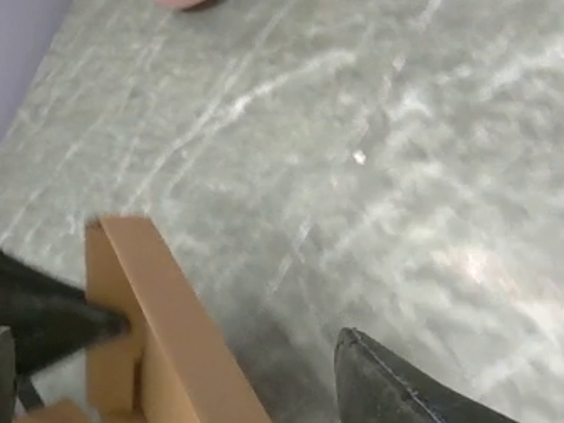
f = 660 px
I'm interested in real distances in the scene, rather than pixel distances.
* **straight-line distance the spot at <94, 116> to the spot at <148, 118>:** 3.7 inches.
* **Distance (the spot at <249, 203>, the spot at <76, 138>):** 10.6 inches.
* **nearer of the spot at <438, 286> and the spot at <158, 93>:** The spot at <438, 286>.
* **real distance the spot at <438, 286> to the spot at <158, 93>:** 12.4 inches.
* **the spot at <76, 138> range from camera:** 23.9 inches.
